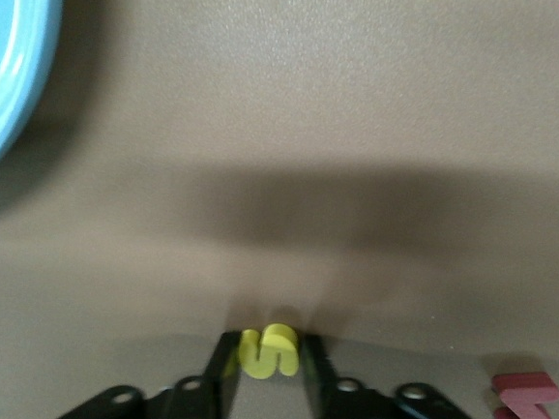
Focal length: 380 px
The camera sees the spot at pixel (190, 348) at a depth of 15.9 cm.
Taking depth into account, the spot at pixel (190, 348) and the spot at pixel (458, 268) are 11.3 cm apart.
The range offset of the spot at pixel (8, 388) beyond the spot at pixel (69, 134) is 3.7 cm.
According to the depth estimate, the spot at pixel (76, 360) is 16.8 cm from the camera.
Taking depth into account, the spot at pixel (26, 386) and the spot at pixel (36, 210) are 8.8 cm apart.
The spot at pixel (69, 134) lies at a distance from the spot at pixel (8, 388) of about 12.6 cm.
